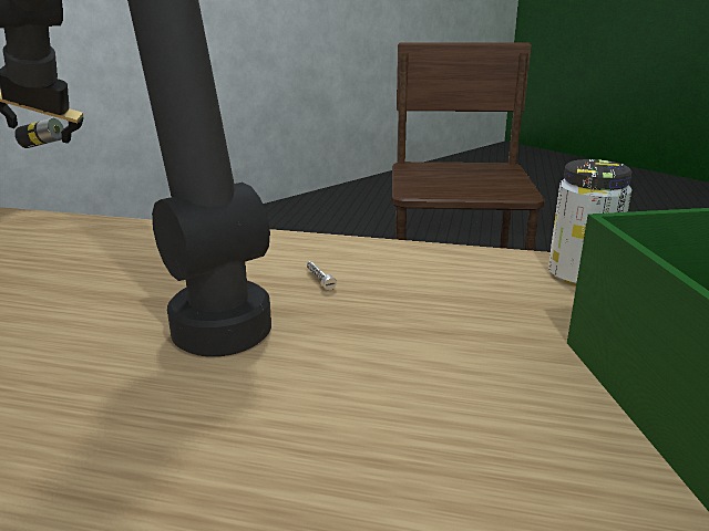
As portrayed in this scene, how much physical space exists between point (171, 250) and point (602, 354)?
1.155 feet

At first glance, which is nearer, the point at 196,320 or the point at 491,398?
the point at 491,398

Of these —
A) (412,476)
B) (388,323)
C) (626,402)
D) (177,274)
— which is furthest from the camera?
(388,323)

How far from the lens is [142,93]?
2554 millimetres

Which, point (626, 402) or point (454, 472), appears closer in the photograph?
point (454, 472)

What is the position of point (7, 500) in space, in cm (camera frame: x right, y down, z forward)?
(-21.3, 14.4, 37.3)

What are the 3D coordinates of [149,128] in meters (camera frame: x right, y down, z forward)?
(-0.883, -0.588, 2.620)

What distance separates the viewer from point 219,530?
35.2 centimetres

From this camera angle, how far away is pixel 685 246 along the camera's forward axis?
0.501m

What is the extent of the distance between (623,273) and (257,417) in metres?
0.284

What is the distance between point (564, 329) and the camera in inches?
21.92

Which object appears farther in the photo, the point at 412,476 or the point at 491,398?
the point at 491,398

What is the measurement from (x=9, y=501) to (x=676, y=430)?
0.418 meters

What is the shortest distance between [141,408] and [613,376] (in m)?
0.355

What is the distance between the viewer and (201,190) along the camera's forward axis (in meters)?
0.480

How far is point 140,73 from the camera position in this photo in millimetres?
2523

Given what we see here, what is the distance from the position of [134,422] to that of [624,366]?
1.174ft

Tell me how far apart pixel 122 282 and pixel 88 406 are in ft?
0.710

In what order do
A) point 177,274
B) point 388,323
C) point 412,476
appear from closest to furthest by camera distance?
point 412,476 → point 177,274 → point 388,323

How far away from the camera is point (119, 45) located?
2434 mm

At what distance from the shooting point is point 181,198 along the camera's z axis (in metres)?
0.484

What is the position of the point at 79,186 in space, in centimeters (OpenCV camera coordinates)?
(-112.8, -32.5, 250.0)

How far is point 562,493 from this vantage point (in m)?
0.376
